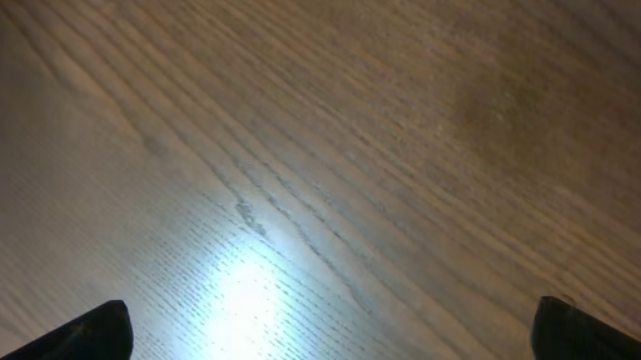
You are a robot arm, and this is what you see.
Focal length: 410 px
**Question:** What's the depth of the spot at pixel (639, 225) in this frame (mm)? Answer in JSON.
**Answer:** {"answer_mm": 210}

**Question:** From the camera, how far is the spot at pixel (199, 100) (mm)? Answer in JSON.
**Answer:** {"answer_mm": 267}

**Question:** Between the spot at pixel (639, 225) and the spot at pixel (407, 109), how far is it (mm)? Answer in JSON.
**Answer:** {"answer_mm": 138}

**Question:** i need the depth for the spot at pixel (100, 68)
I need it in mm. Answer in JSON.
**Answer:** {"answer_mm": 284}

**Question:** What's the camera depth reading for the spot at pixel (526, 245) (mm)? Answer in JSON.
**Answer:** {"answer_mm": 225}

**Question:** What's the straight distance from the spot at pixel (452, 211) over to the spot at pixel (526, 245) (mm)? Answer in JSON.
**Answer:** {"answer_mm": 44}

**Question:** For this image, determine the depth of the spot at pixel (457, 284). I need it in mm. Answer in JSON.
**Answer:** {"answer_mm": 235}

